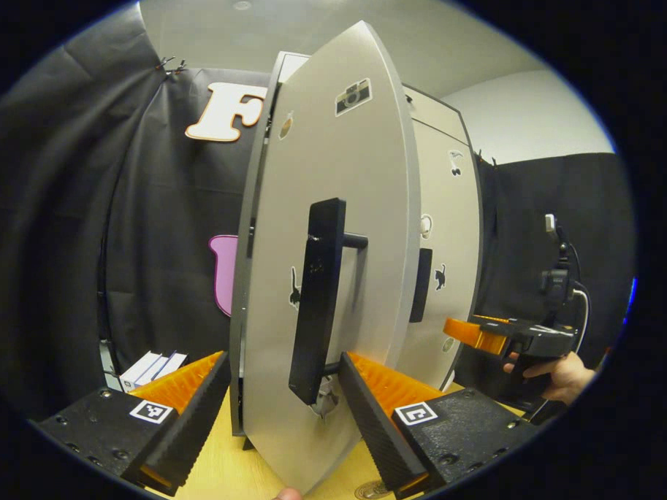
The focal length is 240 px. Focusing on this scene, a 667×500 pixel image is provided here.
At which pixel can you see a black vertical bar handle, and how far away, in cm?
(318, 301), 13.8 cm

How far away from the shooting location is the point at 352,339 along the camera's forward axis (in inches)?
5.87

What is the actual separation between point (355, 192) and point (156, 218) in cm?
62.5

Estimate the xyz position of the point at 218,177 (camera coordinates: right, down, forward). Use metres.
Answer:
(-0.326, -0.246, 0.593)

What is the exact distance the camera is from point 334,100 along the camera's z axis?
0.630 feet

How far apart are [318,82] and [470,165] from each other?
0.446 metres

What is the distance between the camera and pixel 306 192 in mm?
220

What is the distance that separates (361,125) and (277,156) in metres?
0.168

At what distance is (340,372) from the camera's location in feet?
0.452

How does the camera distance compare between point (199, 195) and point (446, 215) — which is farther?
point (199, 195)

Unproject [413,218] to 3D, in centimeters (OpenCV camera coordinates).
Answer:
(4.7, -2.0, 12.8)

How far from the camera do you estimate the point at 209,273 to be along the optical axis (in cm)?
59.3

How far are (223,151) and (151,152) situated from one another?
0.767 ft

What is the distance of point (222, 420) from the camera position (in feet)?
1.423

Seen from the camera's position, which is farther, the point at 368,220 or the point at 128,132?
the point at 128,132

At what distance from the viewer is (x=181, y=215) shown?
0.553 m

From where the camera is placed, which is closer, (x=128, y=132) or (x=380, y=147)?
(x=380, y=147)

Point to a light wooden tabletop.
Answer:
(230, 477)

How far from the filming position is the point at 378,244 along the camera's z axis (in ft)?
0.468
